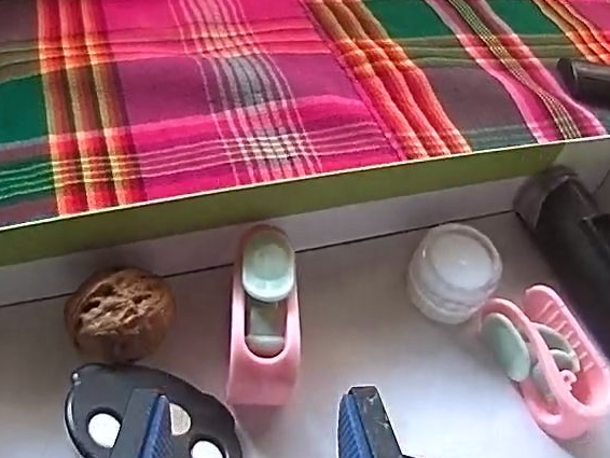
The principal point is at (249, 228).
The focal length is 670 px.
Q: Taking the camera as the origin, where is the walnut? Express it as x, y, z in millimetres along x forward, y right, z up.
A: (165, -34, -19)
